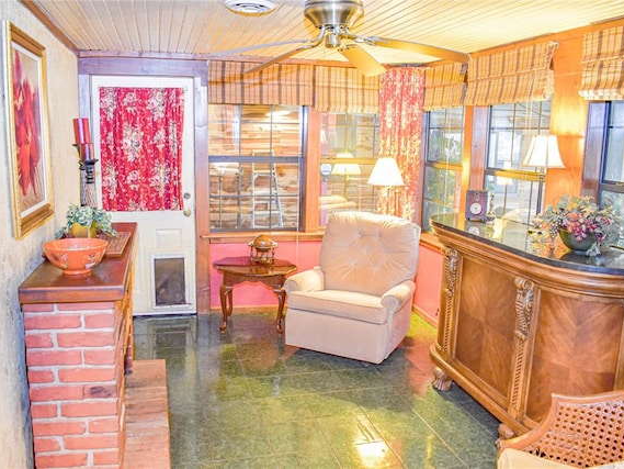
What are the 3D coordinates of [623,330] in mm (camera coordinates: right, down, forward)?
(1405, 431, 2640)

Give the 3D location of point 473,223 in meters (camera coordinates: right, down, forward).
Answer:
(1.02, -0.07, 3.68)

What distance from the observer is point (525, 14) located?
316 cm

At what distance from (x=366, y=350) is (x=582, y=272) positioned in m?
1.79

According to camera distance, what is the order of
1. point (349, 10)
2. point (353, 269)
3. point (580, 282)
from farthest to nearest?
1. point (353, 269)
2. point (580, 282)
3. point (349, 10)

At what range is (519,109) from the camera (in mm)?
4259

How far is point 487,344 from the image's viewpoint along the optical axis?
3334 millimetres

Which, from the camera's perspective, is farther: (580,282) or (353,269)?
(353,269)

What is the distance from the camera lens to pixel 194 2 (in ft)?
9.40

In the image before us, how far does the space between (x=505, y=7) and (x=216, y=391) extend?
2.78 metres

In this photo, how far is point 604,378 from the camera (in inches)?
106

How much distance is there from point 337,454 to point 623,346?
4.84 ft

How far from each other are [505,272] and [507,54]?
1.72m

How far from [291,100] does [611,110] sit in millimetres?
2531

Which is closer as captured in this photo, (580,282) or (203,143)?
(580,282)

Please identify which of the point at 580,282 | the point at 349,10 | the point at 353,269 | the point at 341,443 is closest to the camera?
the point at 349,10

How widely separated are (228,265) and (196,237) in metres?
0.55

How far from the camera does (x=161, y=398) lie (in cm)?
314

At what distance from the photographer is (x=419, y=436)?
321cm

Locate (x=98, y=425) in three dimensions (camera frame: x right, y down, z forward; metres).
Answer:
(-0.83, 0.74, 2.21)

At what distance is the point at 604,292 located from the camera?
2.59 metres

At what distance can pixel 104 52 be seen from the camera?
181 inches
